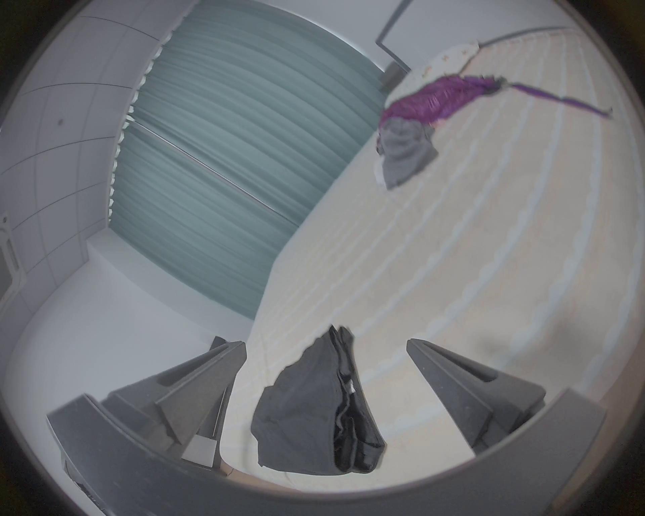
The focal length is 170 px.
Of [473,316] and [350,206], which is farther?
[350,206]

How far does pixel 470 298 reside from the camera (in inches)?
5.99

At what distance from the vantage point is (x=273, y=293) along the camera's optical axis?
36.86 inches

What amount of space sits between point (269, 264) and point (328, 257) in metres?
1.597

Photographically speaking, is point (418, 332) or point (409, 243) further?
point (409, 243)

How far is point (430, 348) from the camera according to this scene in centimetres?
7.1

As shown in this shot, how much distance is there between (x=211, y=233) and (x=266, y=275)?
82.5 cm

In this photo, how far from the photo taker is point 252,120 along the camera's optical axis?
3.986 ft

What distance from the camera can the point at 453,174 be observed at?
25.3cm

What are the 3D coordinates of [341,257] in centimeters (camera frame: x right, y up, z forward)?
(5.4, 0.2, 47.0)

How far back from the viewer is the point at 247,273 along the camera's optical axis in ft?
6.783

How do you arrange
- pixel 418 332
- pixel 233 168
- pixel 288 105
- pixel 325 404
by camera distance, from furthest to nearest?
pixel 233 168 → pixel 288 105 → pixel 325 404 → pixel 418 332

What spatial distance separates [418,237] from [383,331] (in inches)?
6.34

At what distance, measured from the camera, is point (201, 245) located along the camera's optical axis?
182.6 cm

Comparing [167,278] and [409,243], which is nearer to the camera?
[409,243]

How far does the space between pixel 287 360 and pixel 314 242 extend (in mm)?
525

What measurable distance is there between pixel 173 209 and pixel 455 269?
2399mm

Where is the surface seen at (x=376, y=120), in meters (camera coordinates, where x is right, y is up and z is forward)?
(0.496, 1.251, 1.285)

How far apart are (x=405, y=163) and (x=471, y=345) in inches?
15.40

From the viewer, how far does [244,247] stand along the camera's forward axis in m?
1.880

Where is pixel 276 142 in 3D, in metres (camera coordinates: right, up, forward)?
(-0.401, 1.032, 1.347)

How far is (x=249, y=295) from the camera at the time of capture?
2.257m

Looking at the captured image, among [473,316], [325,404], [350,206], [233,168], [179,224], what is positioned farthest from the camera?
[179,224]
